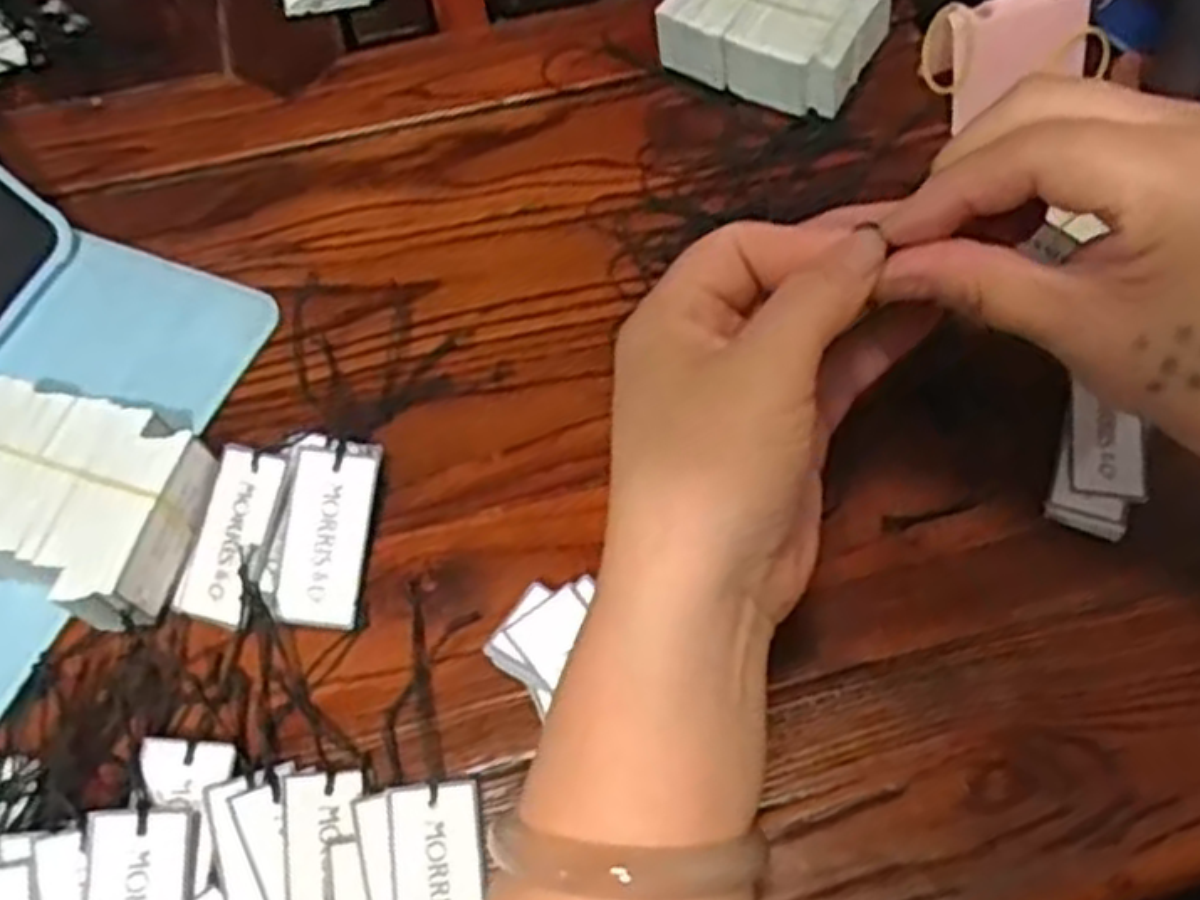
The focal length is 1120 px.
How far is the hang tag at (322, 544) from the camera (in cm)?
36.6
